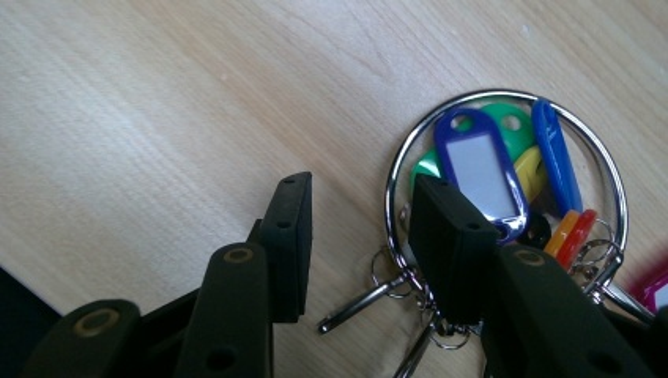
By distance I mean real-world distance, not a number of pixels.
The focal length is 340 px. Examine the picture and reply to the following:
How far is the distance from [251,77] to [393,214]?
67mm

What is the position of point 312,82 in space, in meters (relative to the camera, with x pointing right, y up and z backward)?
(-0.007, 0.036, -0.117)

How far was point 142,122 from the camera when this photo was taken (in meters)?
0.113

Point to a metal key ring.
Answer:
(503, 92)

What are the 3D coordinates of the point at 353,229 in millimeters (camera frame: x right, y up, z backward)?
(7, -14, -120)

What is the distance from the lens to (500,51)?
0.123 m

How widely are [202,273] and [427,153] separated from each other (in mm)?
87

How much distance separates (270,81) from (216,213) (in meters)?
0.048

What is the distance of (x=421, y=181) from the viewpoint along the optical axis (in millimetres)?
94

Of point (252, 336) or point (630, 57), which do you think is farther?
point (630, 57)

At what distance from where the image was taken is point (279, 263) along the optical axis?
0.072m

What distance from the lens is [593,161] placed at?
0.126 meters

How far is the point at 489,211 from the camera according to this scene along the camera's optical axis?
104 millimetres

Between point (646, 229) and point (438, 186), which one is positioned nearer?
point (438, 186)

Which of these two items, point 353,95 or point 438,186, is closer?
point 438,186

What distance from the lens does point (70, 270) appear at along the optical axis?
0.368 ft

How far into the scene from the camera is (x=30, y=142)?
110mm

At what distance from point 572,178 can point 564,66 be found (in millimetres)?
44
